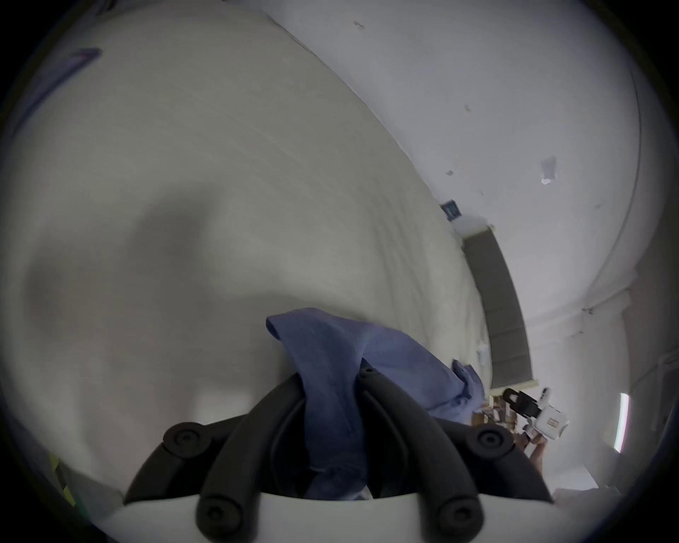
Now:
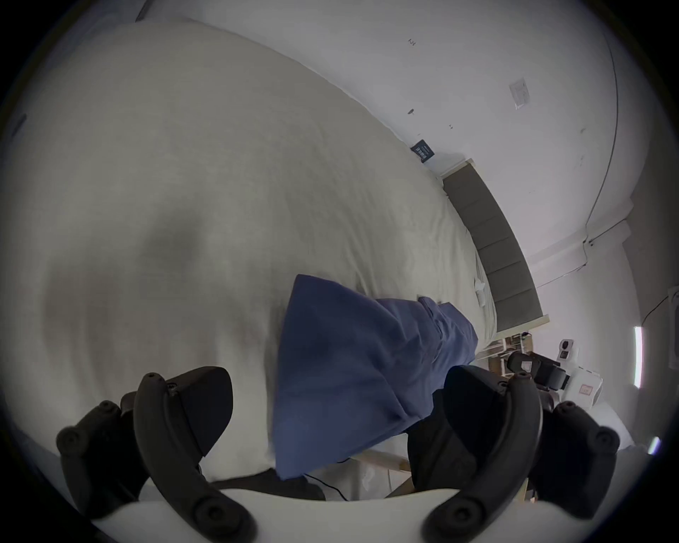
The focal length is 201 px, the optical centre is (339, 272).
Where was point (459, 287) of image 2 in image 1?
[469, 348]
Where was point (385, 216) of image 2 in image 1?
[432, 290]
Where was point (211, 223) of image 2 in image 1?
[362, 303]
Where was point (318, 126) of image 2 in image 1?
[397, 204]
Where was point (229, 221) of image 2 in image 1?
[370, 301]
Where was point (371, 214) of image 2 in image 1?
[426, 290]
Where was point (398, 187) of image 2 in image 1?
[438, 259]
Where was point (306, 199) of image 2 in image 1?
[400, 282]
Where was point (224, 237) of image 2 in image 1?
[369, 314]
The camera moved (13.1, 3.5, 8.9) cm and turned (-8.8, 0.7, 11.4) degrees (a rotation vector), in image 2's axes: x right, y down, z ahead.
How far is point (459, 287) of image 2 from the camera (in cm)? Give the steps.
In image 1: (469, 348)
Lens distortion: too large to triangulate
Depth by eye ~ 61.7 cm
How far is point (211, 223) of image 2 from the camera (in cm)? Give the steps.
In image 1: (362, 303)
Lens distortion: too large to triangulate
Depth by eye ~ 14.1 cm
